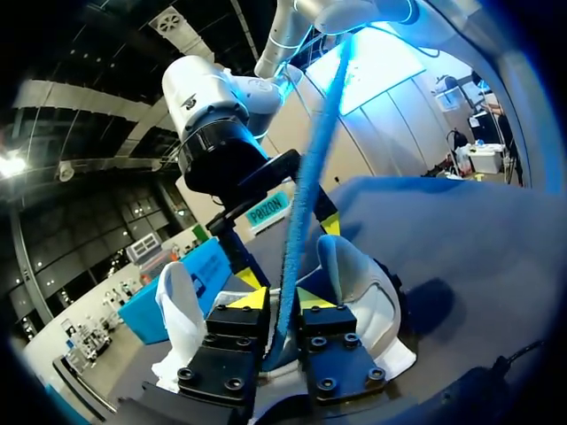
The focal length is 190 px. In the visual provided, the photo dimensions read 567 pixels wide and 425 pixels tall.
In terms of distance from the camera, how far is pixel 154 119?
4120 mm

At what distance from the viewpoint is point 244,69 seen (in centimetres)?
422.5

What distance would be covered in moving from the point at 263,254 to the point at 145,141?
6658 mm

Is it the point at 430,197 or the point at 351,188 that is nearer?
the point at 430,197

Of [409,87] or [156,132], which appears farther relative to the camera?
[156,132]

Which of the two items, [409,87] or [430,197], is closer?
[430,197]

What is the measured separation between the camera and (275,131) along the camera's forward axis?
2.014 metres

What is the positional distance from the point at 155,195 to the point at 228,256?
8353 mm

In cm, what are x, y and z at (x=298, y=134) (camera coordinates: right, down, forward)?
(18.1, -93.5, 196.6)

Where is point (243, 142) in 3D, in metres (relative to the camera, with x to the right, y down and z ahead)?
(-0.030, -0.058, 0.137)

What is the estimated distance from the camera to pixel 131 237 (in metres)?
5.571

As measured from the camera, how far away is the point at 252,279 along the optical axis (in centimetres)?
18.8

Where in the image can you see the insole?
(306, 203)

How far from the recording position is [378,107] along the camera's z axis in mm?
1698

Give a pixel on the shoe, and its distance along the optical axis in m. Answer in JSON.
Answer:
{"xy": [354, 274], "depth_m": 0.101}

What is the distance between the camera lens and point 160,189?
22.008 ft

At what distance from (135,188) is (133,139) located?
269.6cm

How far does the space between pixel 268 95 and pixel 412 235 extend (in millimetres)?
330

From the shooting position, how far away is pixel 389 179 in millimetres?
524
